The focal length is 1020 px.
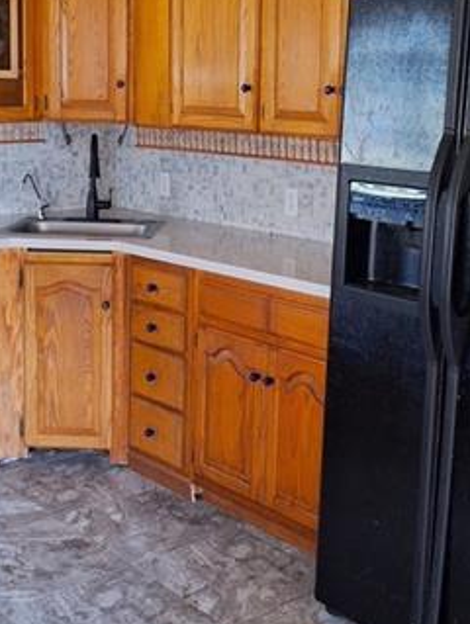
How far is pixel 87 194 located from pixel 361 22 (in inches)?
91.9

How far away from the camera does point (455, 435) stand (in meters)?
2.60

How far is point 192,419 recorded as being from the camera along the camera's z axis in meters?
3.79

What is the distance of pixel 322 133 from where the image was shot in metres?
3.36

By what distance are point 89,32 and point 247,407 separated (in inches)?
67.8

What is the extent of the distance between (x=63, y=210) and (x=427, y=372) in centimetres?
245

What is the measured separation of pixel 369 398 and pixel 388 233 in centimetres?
45

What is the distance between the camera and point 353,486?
2882 mm

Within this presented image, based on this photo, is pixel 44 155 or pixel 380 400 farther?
pixel 44 155

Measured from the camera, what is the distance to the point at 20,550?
342 centimetres

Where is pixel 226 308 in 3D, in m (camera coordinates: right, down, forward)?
(-0.03, -0.02, 3.55)

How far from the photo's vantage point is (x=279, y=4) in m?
3.43

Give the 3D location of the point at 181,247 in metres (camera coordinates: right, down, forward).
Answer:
(-0.20, -0.24, 3.77)

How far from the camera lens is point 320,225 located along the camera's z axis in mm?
3867

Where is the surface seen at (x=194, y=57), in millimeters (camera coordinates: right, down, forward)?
(-152, -961, 3788)

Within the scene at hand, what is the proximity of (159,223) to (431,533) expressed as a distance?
203 centimetres

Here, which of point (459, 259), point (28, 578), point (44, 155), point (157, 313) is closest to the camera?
point (459, 259)

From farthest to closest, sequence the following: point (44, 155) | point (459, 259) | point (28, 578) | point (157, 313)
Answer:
point (44, 155), point (157, 313), point (28, 578), point (459, 259)

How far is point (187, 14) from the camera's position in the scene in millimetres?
3786

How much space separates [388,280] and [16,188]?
229 centimetres

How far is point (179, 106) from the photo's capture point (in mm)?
3892

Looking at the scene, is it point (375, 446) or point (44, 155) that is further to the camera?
point (44, 155)

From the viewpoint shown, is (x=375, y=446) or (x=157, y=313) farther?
(x=157, y=313)
